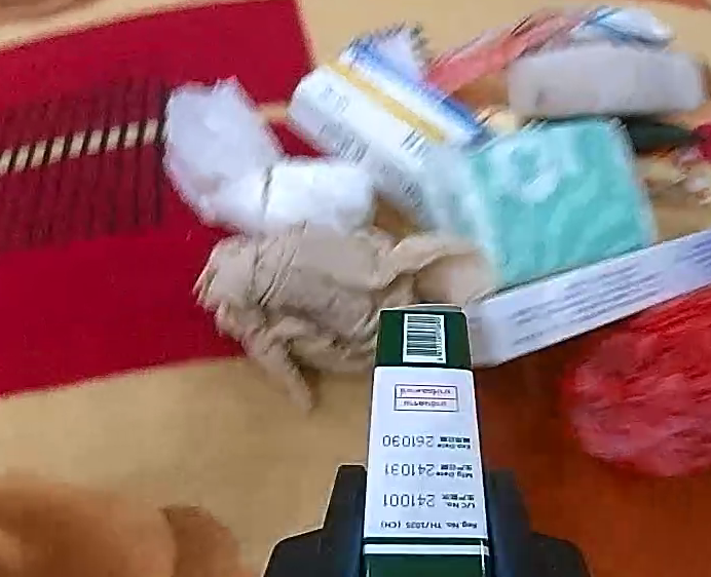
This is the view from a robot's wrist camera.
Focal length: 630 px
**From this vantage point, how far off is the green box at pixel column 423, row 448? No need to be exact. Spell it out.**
four inches

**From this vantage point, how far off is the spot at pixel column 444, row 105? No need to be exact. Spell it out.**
eight inches

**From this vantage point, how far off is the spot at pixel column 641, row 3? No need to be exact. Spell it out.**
thirteen inches

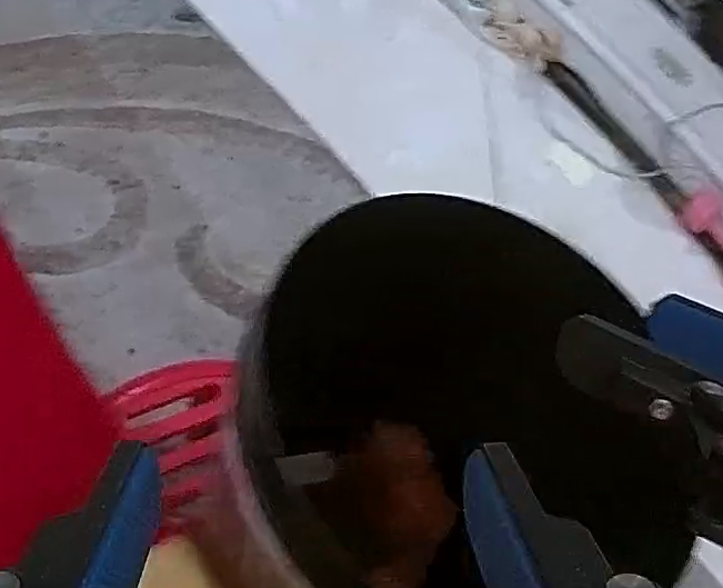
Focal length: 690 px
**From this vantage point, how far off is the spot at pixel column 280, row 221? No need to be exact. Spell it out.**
thirty inches

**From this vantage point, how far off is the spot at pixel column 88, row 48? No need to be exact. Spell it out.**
thirty-two inches

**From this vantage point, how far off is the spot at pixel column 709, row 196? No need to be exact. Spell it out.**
forty-three inches

